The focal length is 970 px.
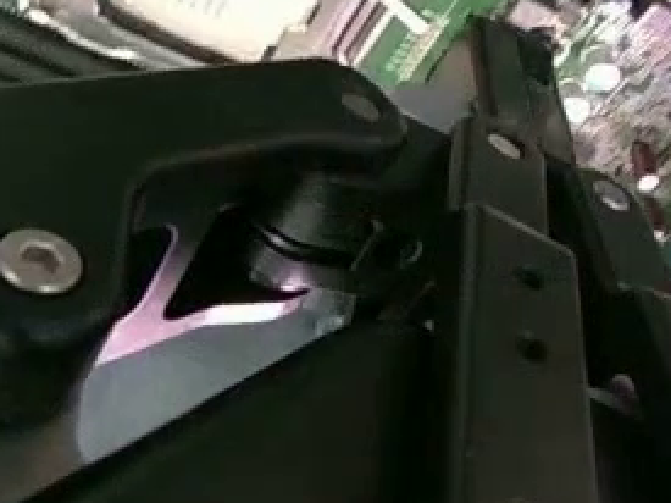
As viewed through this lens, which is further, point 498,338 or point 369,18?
point 369,18

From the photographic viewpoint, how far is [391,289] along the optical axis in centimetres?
11.0

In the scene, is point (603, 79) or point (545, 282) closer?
point (545, 282)

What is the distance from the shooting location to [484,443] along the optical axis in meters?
0.070

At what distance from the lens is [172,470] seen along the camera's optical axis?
6.8 centimetres

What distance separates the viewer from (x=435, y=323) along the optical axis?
0.289 feet

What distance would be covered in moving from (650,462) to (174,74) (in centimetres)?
6.0

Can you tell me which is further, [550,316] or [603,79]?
[603,79]

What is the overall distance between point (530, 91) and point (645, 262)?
36 millimetres

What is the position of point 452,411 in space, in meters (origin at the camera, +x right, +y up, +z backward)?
(0.009, -0.012, -0.073)

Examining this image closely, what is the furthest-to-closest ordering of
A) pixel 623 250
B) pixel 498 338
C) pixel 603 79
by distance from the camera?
1. pixel 603 79
2. pixel 623 250
3. pixel 498 338

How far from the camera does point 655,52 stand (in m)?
0.224

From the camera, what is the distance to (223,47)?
9.16 inches

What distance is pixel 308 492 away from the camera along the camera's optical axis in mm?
70

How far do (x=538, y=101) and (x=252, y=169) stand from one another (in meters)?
0.054

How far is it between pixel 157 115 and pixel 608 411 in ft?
0.169

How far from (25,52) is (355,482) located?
206 millimetres

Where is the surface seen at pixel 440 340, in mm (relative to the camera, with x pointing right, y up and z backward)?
(9, -8, -84)

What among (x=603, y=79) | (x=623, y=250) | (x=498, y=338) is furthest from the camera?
(x=603, y=79)

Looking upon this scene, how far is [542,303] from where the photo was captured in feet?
0.289

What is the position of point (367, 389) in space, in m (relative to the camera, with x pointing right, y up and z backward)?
(0.003, -0.011, -0.081)

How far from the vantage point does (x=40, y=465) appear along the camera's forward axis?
0.245ft
